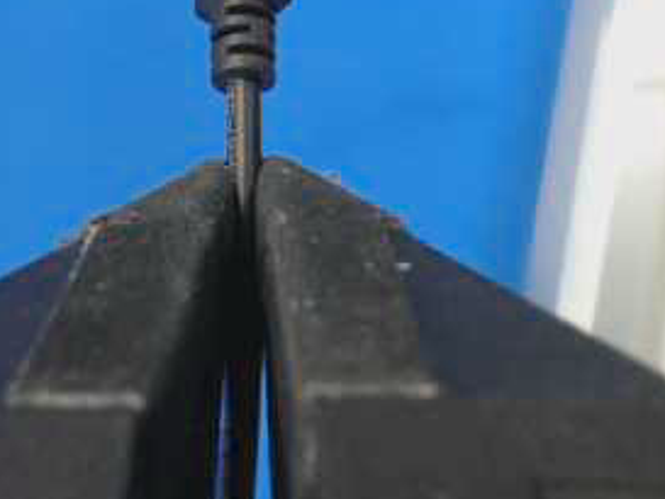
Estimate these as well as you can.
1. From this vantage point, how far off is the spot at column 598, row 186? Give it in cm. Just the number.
23.6
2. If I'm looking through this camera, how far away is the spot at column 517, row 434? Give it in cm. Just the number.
9.0
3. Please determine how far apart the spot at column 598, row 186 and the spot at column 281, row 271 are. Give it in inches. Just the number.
5.0
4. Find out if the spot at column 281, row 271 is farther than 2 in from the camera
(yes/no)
Yes.
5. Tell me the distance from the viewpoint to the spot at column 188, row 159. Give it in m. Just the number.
0.254
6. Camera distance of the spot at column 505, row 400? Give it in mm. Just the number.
94
